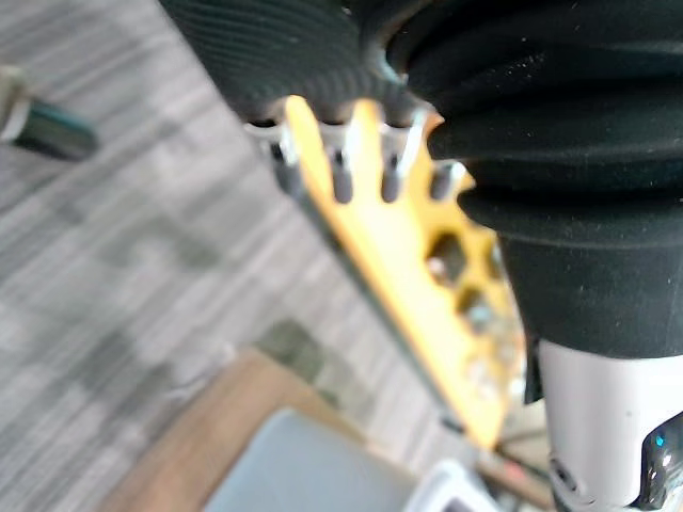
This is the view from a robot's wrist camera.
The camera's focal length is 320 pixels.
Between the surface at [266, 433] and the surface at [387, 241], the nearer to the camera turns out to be the surface at [266, 433].
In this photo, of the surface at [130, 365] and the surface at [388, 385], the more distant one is the surface at [388, 385].
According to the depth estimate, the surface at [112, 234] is 489 millimetres from the camera.
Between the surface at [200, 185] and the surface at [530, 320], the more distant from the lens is the surface at [200, 185].
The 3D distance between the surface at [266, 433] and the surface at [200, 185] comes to 430 millimetres.
